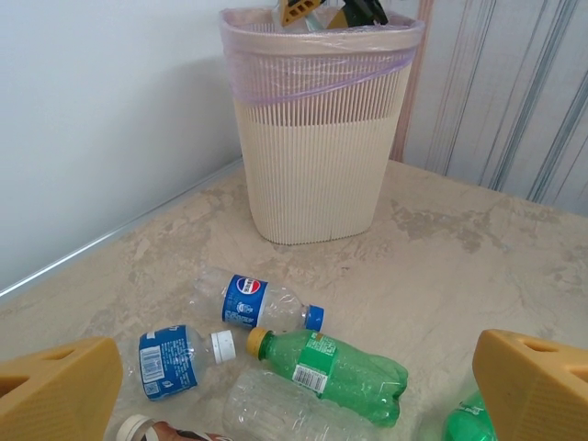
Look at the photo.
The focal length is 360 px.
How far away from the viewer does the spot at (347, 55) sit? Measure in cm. 38.4 centimetres
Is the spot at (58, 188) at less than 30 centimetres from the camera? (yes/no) no
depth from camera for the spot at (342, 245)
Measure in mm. 560 millimetres
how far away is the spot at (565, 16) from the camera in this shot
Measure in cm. 57.1 centimetres
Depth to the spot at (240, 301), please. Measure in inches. 15.7 inches
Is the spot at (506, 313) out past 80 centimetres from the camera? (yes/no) no
